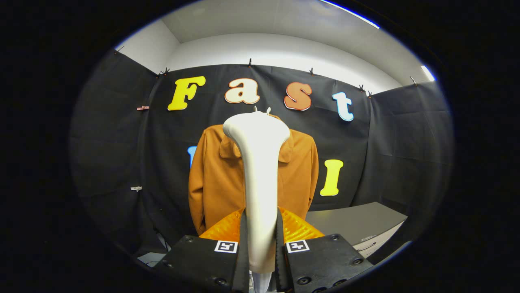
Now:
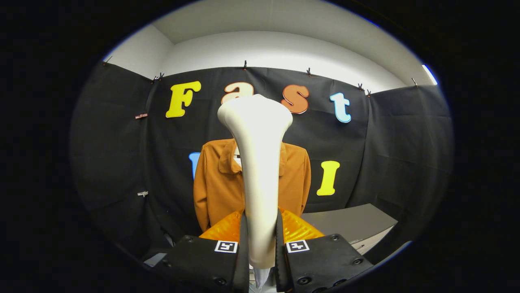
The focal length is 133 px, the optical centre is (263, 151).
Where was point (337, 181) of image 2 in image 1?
[340, 180]
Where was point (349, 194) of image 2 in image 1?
[353, 193]
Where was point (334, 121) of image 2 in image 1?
[337, 119]
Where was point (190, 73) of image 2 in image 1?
[195, 69]
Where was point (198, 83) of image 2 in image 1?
[203, 78]
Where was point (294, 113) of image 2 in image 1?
[297, 110]
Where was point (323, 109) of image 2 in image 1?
[326, 107]
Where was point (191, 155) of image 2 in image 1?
[189, 149]
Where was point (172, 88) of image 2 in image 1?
[176, 82]
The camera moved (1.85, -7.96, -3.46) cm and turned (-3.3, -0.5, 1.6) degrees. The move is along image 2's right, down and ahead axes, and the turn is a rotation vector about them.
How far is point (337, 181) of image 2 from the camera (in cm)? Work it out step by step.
Match in image 1: (340, 180)
Lens distortion: too large to triangulate
Estimated depth ≈ 90.9 cm
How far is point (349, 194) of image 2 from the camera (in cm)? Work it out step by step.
Match in image 1: (353, 193)
Lens distortion: too large to triangulate
Estimated depth ≈ 95.1 cm
